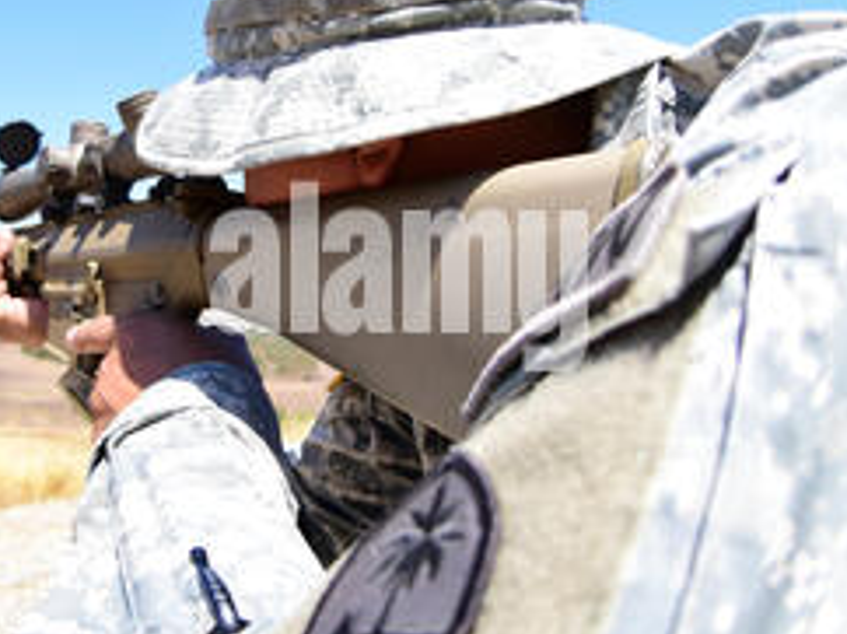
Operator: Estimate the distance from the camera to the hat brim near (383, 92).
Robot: approx. 85.9 centimetres
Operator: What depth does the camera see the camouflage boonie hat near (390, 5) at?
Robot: approx. 90.0 centimetres
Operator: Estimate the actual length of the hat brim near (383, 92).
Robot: approx. 31.7 centimetres
